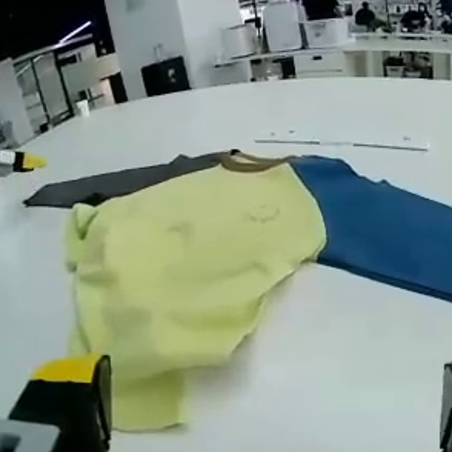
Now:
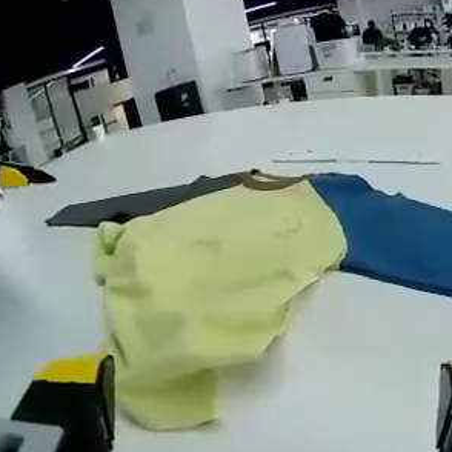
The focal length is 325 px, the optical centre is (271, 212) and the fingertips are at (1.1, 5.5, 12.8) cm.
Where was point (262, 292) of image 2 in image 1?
[234, 285]
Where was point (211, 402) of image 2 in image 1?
[177, 403]
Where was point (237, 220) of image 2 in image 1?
[213, 204]
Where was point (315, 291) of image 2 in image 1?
[291, 285]
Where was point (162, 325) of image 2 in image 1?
[129, 317]
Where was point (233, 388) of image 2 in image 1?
[198, 388]
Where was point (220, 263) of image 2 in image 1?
[192, 251]
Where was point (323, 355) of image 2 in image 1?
[296, 356]
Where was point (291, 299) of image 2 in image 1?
[264, 293]
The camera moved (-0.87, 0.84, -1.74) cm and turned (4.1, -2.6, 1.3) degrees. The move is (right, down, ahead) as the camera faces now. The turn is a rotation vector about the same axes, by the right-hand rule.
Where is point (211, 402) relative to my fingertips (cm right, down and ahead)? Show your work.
Match in image 1: (177, 403)
Lens distortion: too large to triangulate
Depth by eye ≈ 18.2 cm
Right of the camera ≈ -3.9 cm
Down from the camera ≈ 12.3 cm
From the fingertips = (right, down, depth) − fingertips = (-3.9, 12.3, 18.2) − (1.1, 5.5, 12.8) = (-5.0, 6.8, 5.4) cm
Between the fingers? no
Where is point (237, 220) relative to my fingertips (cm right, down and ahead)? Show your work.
Match in image 1: (213, 204)
Lens distortion: small
With the camera's turn undone = (213, 204) rotated by (-4.1, 2.6, -1.3) degrees = (228, 228)
Shift in x = 228 − 237 = -9 px, too small to triangulate
Depth by eye ≈ 38.5 cm
Right of the camera = (x − centre x) × depth ÷ focal length = (237 − 271) × 38.5 ÷ 325 = -4.0 cm
Down from the camera = (y − centre y) × depth ÷ focal length = (220 − 212) × 38.5 ÷ 325 = 0.9 cm
From the fingertips = (right, down, depth) − fingertips = (-4.0, 0.9, 38.5) − (1.1, 5.5, 12.8) = (-5.1, -4.6, 25.7) cm
Between the fingers? no
